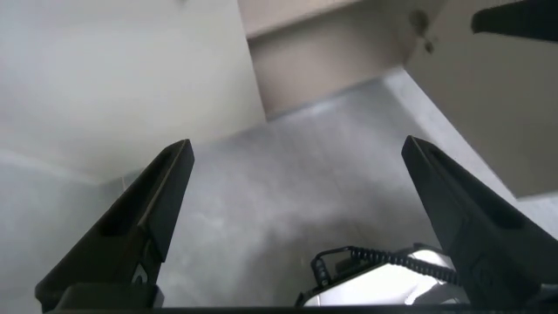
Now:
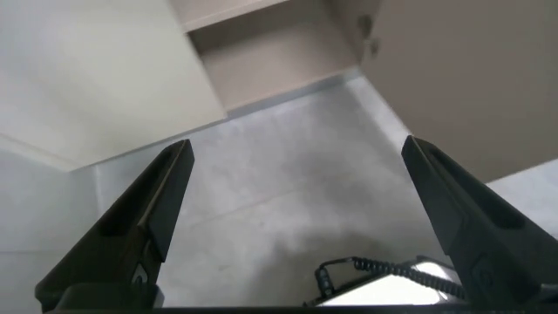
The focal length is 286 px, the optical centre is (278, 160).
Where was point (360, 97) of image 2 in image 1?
[399, 95]
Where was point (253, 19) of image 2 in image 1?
hidden
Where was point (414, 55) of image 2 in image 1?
[482, 57]
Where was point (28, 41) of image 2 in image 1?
[91, 57]
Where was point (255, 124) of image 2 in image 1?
[291, 125]
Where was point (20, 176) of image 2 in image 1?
[62, 195]
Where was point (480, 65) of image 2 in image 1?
out of view
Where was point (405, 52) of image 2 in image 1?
[471, 53]
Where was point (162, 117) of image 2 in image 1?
[205, 125]
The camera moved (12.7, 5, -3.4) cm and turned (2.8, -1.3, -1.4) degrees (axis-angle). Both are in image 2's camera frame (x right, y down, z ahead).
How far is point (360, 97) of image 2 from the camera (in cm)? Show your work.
Same point in image 1: (399, 95)
Lens distortion: small
With the camera's turn undone = (399, 95) rotated by (-2.8, 1.3, 1.4) degrees = (407, 112)
Shift in x = 407 − 360 = 47 px
Pixels from centre = 407 − 278 = 129 px
Depth = (focal length × move right − pixels from centre × move ahead) / shift = (286 × 12.7 − 129 × (-3.4)) / 47 = (3632.2 − (-438.6)) / 47 = 4070.8 / 47 = 86.6 cm
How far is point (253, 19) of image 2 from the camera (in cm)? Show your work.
Same point in image 1: hidden, so can't triangulate
Depth ≈ 80.8 cm
